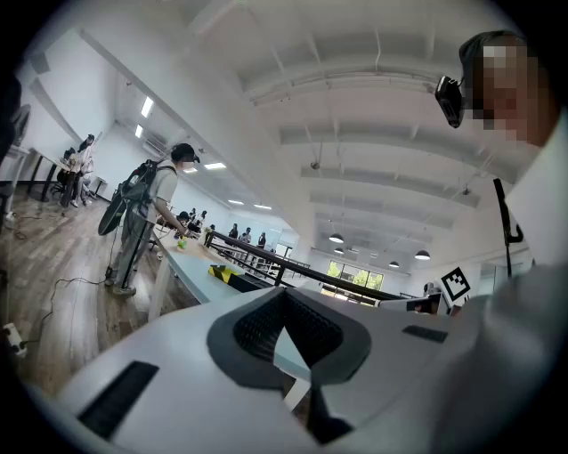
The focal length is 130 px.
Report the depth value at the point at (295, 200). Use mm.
Around 4152 millimetres.
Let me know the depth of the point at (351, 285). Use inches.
Around 41.7 inches.
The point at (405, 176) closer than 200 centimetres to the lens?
No.
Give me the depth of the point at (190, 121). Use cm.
Around 123.8 centimetres.
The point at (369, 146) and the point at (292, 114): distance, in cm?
Around 166.4 centimetres.
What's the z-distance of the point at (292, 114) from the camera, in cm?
Around 212.2 centimetres.
